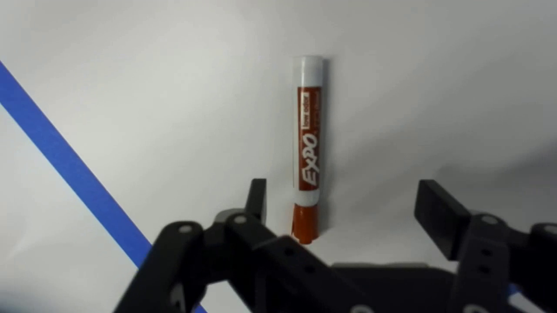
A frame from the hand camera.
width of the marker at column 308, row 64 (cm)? The true width of the marker at column 308, row 64 is 1.6 cm.
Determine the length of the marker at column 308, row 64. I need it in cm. The object referred to as the marker at column 308, row 64 is roughly 12.2 cm long.
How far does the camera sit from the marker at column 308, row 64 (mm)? The marker at column 308, row 64 lies at roughly 192 mm from the camera.
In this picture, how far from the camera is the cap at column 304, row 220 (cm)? The cap at column 304, row 220 lies at roughly 21.3 cm from the camera.
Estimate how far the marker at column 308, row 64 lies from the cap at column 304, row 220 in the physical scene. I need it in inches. The actual distance between the cap at column 304, row 220 and the marker at column 308, row 64 is close to 3.9 in.
